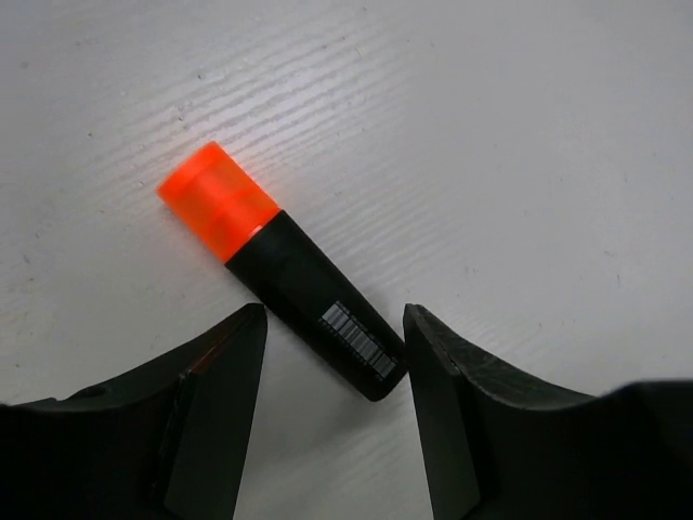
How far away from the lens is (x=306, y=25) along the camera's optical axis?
154mm

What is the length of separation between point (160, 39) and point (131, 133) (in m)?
0.034

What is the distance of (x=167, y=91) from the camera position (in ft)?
0.471

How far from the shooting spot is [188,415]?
0.267ft

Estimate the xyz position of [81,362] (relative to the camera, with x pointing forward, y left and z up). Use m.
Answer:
(0.138, 0.088, -0.032)

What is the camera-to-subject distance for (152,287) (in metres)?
0.142

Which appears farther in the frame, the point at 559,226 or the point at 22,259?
the point at 559,226

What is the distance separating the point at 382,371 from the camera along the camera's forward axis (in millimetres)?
146

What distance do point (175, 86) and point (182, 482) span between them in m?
0.125

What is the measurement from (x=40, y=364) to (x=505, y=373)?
0.462ft

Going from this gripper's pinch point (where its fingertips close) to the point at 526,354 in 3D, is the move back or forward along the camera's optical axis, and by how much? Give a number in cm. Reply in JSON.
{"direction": "forward", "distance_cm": 2.5}

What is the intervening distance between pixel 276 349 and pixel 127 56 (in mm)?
112

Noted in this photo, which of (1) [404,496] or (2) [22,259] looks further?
(1) [404,496]

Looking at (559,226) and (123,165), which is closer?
(123,165)

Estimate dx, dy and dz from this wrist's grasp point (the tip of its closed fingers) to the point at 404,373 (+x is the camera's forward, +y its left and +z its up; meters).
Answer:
(0.002, -0.025, -0.022)

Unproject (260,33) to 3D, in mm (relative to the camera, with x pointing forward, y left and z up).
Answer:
(150, 32, 83)

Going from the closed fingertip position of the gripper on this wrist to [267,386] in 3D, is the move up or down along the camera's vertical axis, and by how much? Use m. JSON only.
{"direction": "down", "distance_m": 0.027}

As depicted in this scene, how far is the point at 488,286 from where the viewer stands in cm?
17.0

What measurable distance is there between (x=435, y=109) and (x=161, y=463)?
0.488 ft

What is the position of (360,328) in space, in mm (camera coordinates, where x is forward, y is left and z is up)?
(142, -3, -21)

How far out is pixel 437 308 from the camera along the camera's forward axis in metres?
0.165

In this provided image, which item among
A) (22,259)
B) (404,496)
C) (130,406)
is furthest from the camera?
(404,496)

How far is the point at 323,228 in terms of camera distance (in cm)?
15.5

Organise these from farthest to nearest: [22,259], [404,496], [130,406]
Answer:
1. [404,496]
2. [22,259]
3. [130,406]

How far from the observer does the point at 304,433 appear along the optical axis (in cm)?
15.4

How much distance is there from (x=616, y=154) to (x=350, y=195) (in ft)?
0.401

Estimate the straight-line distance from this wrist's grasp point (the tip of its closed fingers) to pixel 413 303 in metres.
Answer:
0.033
